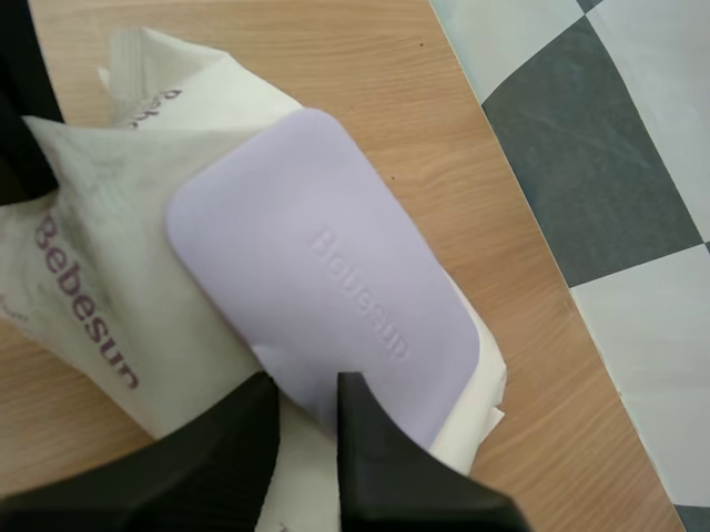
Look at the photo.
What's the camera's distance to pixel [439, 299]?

165 millimetres

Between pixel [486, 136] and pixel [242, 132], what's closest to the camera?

pixel [242, 132]

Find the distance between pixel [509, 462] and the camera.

240 millimetres

